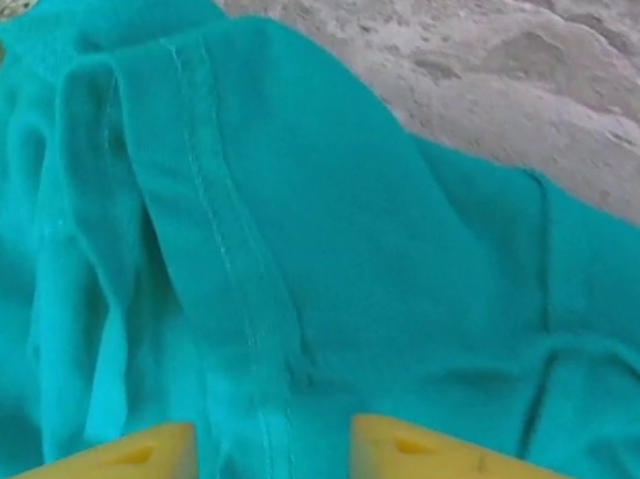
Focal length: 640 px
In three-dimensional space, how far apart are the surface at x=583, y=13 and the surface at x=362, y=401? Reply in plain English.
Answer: That's roughly 9.6cm.
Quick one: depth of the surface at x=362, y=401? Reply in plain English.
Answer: The camera is 11.8cm from the surface at x=362, y=401.
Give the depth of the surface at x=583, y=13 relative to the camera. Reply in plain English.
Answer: Close to 14.2cm.
